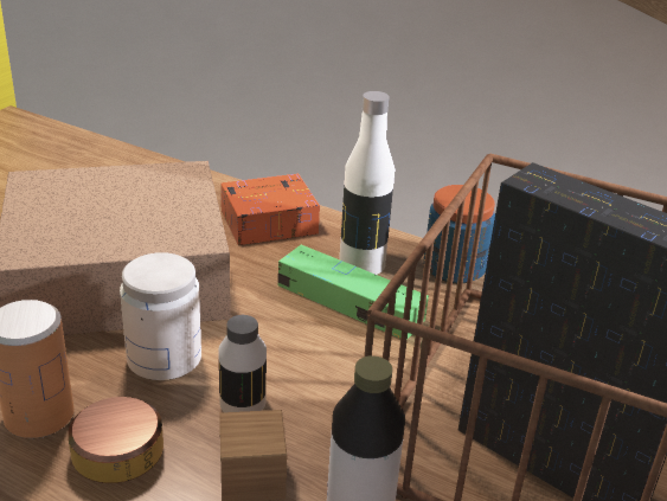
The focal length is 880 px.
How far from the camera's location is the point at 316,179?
2.860 metres

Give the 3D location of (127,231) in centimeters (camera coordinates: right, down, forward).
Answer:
(-23.2, -2.1, 99.3)

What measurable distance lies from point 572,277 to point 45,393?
487 mm

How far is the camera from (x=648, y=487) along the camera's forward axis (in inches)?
26.77

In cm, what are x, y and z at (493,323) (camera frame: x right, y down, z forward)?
(14.5, 6.7, 79.7)

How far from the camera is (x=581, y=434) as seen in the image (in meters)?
0.779

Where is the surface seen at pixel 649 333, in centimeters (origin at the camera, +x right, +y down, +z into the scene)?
(25.0, 6.6, 69.2)

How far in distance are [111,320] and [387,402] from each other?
407mm

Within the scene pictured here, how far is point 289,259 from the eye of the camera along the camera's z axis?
106.1cm

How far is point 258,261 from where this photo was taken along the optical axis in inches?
44.22

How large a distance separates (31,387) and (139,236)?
0.770ft

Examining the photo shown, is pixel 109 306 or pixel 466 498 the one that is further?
pixel 109 306

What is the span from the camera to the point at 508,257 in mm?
755

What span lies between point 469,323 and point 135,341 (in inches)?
15.24

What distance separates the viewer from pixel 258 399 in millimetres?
880

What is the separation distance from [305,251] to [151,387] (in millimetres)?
266

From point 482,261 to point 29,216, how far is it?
0.544 m

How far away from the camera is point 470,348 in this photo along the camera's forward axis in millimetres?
689

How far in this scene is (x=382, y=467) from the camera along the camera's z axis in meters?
0.716
